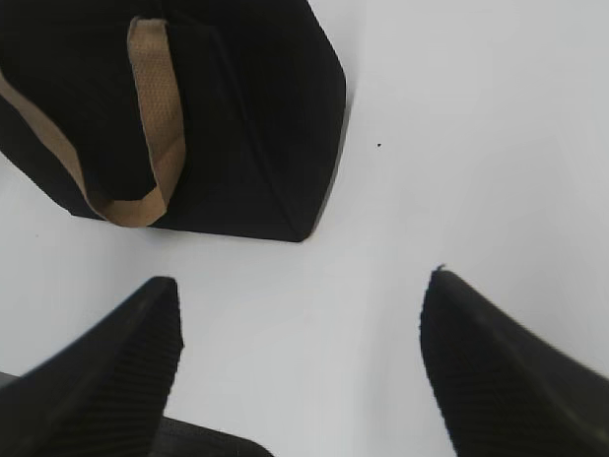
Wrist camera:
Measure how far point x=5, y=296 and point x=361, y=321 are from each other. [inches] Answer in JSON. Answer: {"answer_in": 13.3}
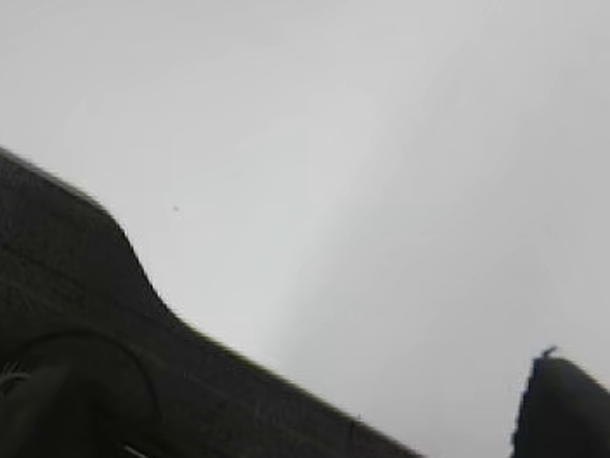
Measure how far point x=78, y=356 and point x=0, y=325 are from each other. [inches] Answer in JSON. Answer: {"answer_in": 4.1}
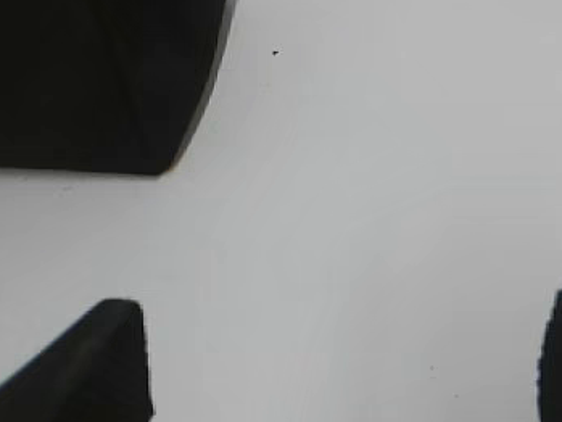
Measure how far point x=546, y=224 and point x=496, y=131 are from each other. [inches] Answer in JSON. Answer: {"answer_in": 2.5}
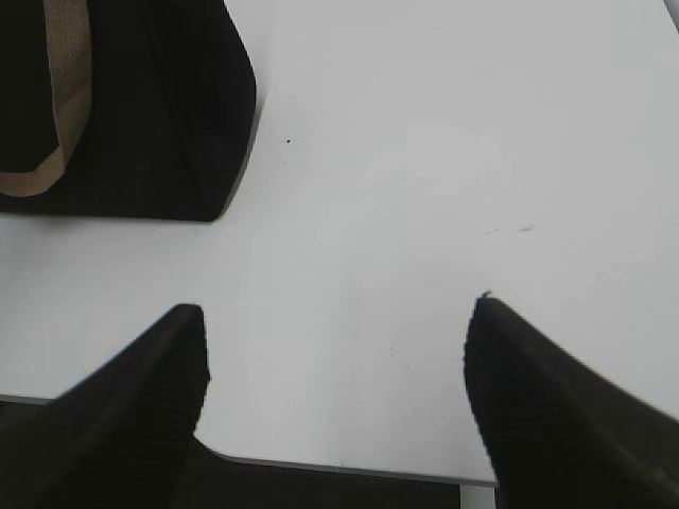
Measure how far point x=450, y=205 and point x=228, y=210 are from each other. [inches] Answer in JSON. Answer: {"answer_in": 7.2}
